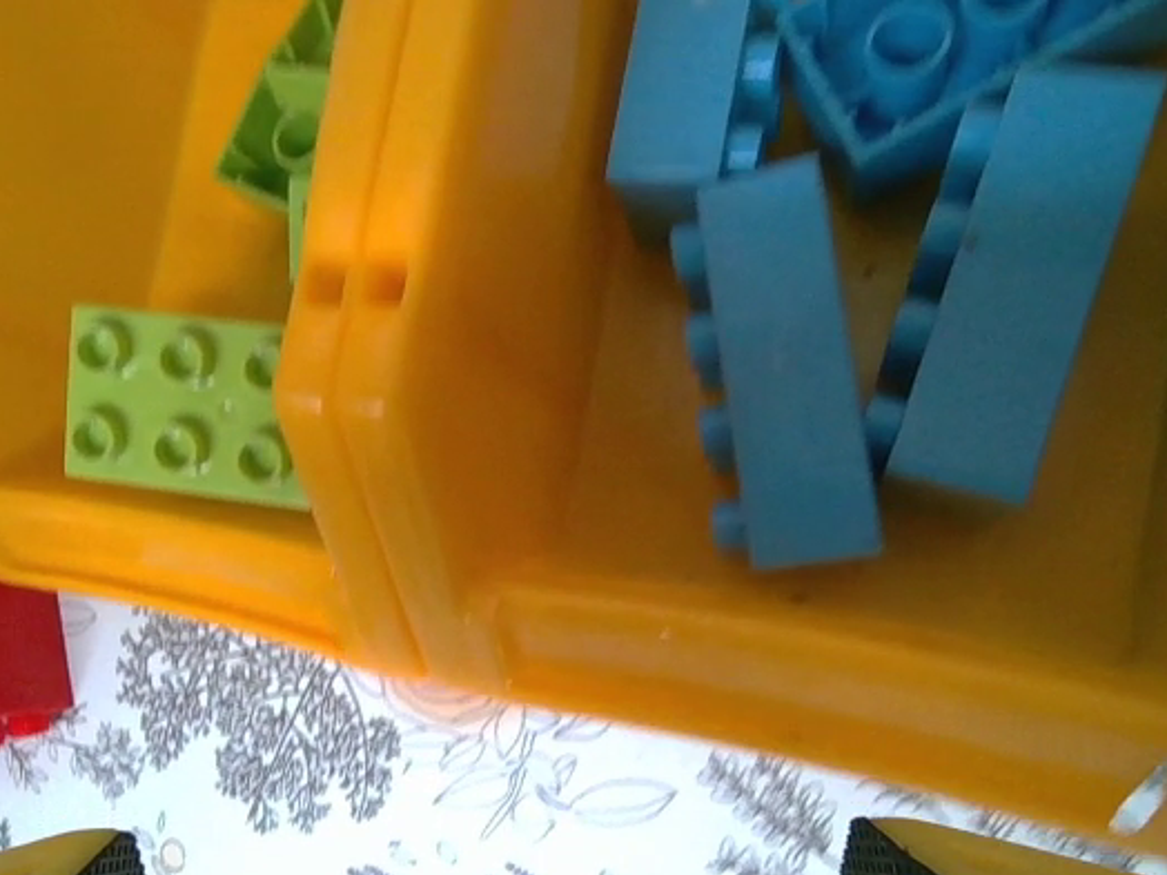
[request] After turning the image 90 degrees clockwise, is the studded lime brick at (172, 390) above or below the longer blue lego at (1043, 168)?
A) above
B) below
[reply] A)
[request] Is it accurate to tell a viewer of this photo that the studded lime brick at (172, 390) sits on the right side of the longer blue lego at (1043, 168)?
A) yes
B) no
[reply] B)
